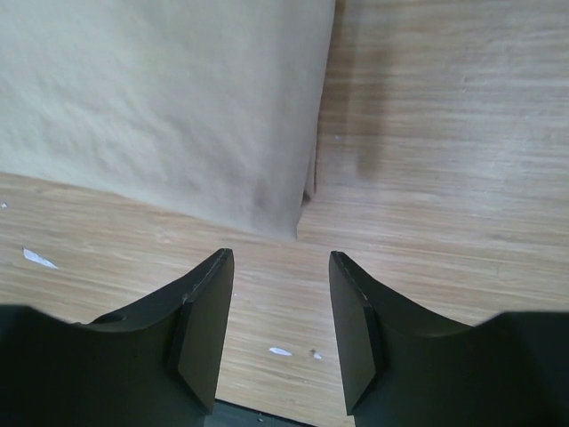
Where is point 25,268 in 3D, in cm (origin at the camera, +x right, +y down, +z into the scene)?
(-24.3, 5.1, 32.1)

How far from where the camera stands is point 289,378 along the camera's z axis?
287mm

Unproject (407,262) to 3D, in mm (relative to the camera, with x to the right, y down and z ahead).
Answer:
(69, 28, 198)

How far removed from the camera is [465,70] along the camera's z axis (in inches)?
5.64

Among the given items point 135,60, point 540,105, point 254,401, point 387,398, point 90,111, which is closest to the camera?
point 387,398

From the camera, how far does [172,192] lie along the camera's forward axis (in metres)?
0.223

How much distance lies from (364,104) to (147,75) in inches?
4.59

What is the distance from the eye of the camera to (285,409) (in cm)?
31.3

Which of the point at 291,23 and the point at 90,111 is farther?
the point at 90,111

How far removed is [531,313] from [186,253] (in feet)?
0.765

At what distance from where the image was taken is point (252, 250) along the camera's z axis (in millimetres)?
228

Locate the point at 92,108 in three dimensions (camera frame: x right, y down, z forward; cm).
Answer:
(-11.6, -6.3, 20.8)

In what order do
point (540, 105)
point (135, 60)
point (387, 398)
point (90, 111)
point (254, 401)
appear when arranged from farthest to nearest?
1. point (254, 401)
2. point (90, 111)
3. point (135, 60)
4. point (540, 105)
5. point (387, 398)

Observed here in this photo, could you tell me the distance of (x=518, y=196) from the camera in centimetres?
16.2

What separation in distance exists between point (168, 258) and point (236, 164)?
0.102 metres

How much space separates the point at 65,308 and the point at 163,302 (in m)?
0.322

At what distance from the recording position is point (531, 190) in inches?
6.27

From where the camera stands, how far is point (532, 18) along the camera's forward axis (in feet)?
0.423

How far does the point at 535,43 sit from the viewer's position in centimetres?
13.2

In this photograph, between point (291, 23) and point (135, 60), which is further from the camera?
point (135, 60)

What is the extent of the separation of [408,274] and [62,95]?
9.16 inches

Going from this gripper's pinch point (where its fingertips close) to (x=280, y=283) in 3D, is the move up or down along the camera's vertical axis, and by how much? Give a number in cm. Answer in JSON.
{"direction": "down", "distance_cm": 2.9}

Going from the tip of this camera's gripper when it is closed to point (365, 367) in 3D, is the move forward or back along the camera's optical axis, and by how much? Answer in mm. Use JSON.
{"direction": "back", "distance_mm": 69}

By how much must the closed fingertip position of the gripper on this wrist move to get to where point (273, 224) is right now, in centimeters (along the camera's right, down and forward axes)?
(-0.5, -1.1, 6.0)

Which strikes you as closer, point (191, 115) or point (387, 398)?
point (387, 398)

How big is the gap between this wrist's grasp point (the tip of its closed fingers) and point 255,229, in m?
0.068
